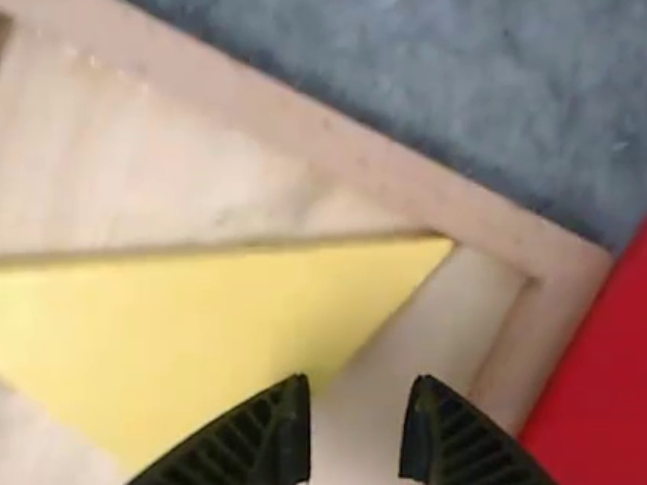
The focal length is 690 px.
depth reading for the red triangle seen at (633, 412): 4.8 inches.
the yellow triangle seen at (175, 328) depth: 4.9 inches.
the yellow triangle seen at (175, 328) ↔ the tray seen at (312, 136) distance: 1.6 inches.
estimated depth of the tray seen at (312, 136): 4.6 inches.
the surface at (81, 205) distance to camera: 4.9 inches.
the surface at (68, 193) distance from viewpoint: 4.9 inches.
